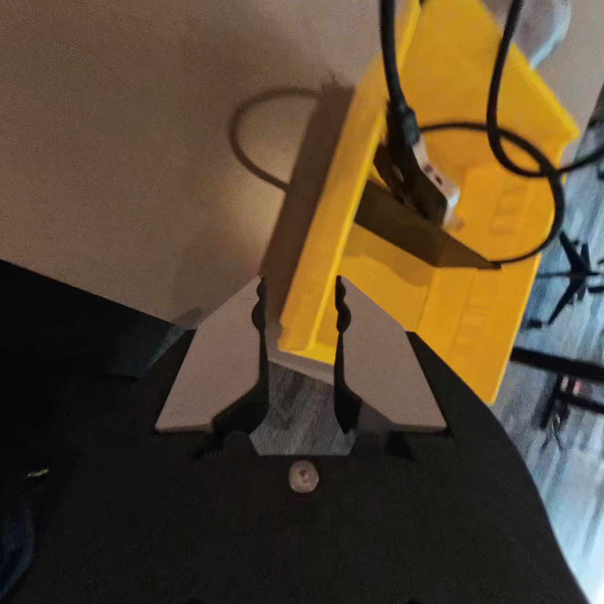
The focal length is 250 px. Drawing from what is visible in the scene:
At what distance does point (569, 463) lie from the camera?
2.073 metres

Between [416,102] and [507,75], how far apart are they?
74 millimetres

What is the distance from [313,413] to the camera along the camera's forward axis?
115.2cm

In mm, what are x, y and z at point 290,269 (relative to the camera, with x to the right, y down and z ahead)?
(-12, -34, 264)

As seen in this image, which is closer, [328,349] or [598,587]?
[328,349]

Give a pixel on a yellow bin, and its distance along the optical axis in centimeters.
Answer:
(330,248), 17.9 centimeters

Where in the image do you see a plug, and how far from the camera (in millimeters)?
(403, 131), 172 millimeters

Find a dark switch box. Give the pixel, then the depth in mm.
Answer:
(421, 235), 252 mm

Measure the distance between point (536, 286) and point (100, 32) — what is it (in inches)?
90.65

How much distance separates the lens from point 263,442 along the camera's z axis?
107.2 cm

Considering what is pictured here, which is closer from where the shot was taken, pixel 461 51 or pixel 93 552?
pixel 93 552

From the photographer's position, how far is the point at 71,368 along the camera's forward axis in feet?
1.031

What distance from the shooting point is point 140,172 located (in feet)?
0.677

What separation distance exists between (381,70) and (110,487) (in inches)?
11.00

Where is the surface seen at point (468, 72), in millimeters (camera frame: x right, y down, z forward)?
(148, -203, 224)

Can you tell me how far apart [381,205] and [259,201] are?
0.113 meters

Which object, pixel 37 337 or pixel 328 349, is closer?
pixel 328 349

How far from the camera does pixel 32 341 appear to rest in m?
0.292

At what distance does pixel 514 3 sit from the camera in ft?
0.560

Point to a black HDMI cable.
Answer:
(394,75)

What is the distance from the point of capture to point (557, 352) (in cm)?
186.9
